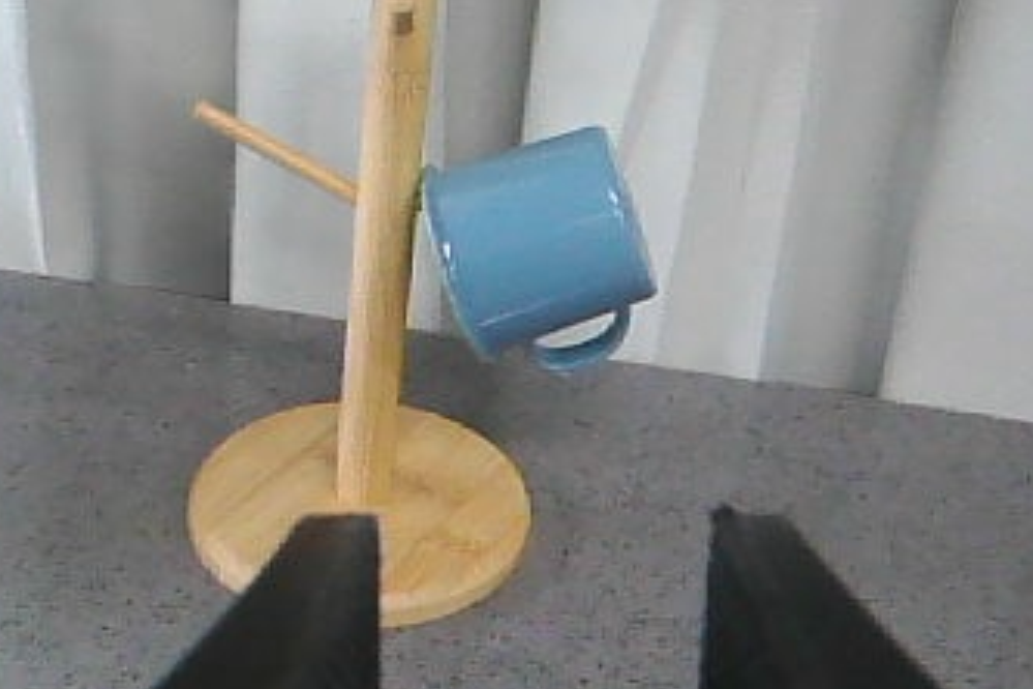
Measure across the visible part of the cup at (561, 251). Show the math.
Real size ≈ 7.0 cm
Opposite edges: (447, 285), (641, 229)
Size in pixels = √((641 − 447)² + (285 − 229)²) = 202 px
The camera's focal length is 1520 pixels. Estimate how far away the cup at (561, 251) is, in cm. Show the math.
Depth = focal length × real size / size in pixels = 1520 × 7.0 / 202 = 52.7 cm
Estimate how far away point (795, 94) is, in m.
0.67
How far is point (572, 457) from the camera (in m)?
0.66
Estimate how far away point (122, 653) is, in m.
0.52
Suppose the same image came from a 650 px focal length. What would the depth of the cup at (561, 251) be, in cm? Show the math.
Depth = focal length × real size / size in pixels = 650 × 7.0 / 202 = 22.5 cm
